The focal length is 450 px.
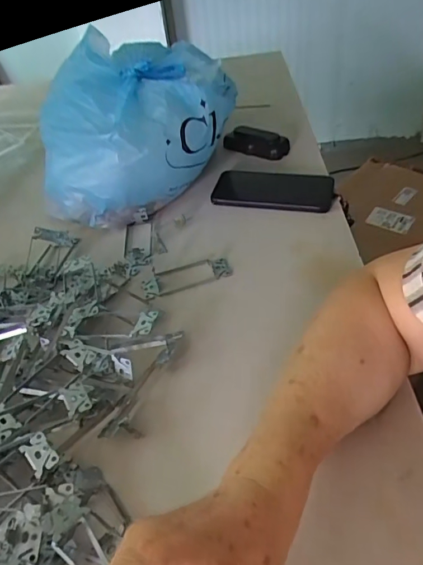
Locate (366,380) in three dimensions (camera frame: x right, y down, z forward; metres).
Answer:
(0.119, 0.075, 0.343)

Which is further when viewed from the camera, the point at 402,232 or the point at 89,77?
the point at 402,232

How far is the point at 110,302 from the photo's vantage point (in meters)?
0.510

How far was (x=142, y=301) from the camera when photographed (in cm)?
50.3

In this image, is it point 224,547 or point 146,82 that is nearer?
point 224,547

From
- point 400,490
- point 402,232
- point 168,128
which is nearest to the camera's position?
point 400,490

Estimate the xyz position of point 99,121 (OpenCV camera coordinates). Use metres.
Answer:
(-0.146, -0.210, 0.582)

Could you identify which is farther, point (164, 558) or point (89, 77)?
point (89, 77)

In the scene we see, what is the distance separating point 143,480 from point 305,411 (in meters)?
0.158

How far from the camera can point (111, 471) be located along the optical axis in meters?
0.377

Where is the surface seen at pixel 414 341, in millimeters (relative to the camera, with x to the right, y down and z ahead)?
(166, 48, 365)

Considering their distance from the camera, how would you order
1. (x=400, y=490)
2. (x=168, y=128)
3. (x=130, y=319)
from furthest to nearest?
(x=168, y=128)
(x=130, y=319)
(x=400, y=490)

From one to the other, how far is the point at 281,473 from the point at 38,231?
0.443 metres

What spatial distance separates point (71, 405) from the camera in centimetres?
39.5

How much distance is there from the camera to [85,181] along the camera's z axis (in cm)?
57.4

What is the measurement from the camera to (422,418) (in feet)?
1.242

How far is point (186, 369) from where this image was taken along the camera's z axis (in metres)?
0.450

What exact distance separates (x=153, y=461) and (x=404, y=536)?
0.657ft

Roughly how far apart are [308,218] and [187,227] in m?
0.163

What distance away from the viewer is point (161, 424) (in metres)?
0.404

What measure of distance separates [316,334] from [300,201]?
0.975ft

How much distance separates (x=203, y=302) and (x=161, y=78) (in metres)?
0.323

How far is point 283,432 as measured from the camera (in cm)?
29.7
